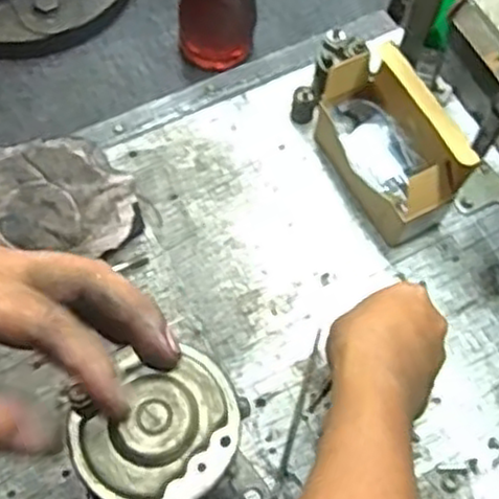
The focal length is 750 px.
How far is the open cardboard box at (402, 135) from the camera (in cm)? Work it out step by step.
Endpoints: (330, 67), (444, 215)
Real size ≈ 16.5 cm
Size in the image = √((444 - 330)² + (215 - 67)²) = 187 px
Depth = focal length · real size / size in the image = 750 · 16.5 / 187 = 66.2 cm
